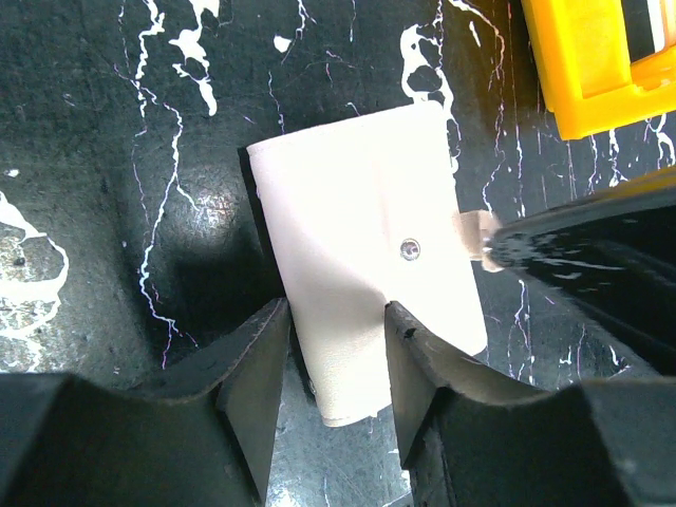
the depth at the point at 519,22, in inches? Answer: 7.5 inches.
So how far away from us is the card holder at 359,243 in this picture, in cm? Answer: 14.5 centimeters.
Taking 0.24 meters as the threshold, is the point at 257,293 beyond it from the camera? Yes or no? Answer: No.
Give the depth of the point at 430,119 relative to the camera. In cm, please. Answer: 15.0 centimeters.
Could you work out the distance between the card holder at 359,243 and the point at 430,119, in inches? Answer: 2.1 inches.
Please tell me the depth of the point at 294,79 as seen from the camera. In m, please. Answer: 0.146 meters.
